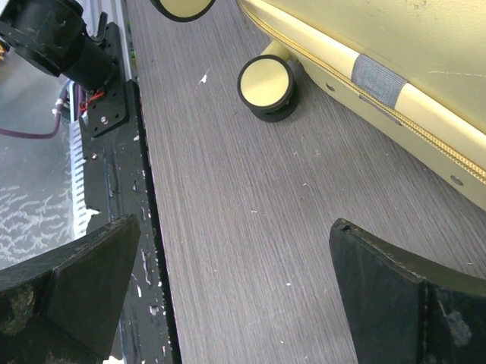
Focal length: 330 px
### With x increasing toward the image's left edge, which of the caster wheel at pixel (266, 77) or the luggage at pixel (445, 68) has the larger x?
the caster wheel

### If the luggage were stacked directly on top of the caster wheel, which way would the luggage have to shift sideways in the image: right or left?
left

